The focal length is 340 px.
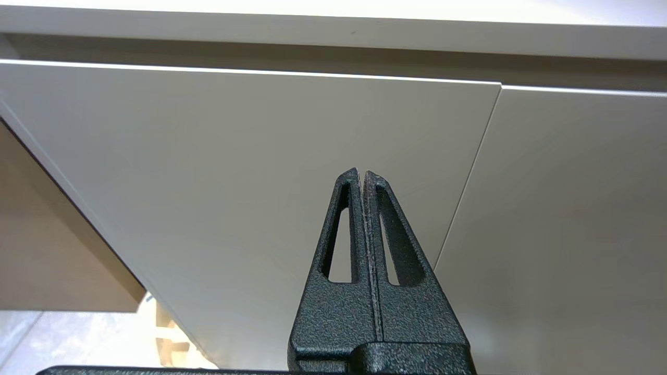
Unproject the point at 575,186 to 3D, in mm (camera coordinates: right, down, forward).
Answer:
(259, -6, 363)

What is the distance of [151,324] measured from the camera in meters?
0.75

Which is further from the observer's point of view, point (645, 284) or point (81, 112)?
point (645, 284)

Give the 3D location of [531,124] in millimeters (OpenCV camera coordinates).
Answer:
(186, -64, 318)

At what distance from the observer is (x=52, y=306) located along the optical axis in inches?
34.76

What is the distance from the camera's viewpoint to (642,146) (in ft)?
1.04

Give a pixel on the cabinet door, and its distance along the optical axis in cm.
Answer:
(250, 171), 36.7 cm

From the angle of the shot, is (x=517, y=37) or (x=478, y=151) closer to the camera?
(x=517, y=37)

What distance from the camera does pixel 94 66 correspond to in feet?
0.99

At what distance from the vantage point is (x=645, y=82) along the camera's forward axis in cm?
28.0

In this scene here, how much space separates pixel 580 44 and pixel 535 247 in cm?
27.1

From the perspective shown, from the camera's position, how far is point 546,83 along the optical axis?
0.29 m

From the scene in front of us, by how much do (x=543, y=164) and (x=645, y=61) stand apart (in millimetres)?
115

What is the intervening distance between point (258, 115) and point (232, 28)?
0.286 feet

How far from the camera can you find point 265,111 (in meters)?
0.32

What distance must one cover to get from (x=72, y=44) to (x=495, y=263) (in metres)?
0.55

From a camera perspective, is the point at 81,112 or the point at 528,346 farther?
the point at 528,346

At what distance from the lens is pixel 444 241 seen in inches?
18.36
